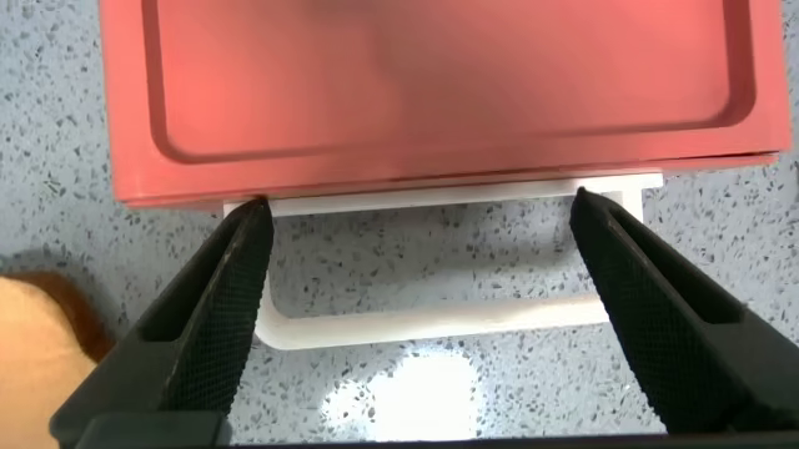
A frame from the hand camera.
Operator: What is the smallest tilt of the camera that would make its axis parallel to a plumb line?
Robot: roughly 4 deg
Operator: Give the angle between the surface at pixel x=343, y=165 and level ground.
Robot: roughly 7 deg
